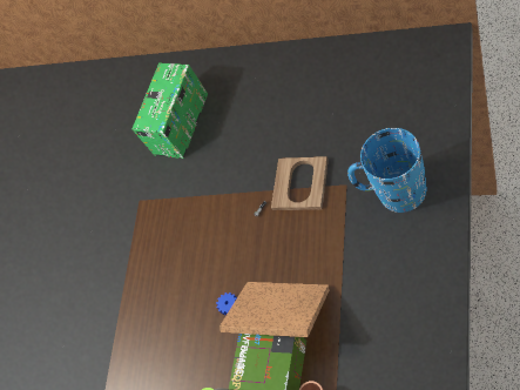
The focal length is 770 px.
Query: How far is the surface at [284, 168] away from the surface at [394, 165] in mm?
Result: 196 millimetres
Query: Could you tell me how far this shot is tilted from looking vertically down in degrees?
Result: 35 degrees
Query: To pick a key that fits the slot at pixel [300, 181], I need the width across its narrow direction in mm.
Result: 42 millimetres
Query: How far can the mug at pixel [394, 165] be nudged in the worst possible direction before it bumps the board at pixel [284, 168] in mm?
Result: 70 millimetres
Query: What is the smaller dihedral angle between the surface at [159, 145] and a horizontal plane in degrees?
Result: 90 degrees
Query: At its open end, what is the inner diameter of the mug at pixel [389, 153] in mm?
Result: 88 millimetres
